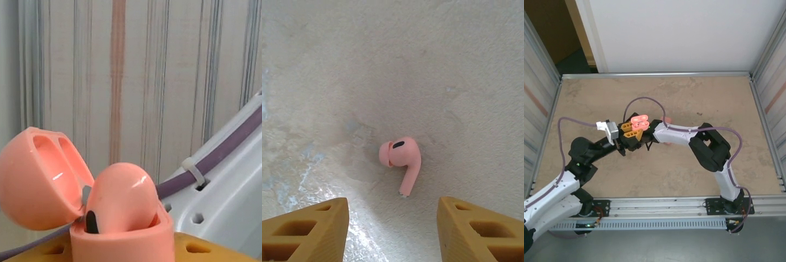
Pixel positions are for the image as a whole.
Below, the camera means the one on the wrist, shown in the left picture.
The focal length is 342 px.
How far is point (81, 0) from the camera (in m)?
0.828
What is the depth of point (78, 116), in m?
0.886
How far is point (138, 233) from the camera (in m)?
0.063
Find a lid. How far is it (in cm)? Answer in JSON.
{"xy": [35, 176], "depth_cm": 7.7}
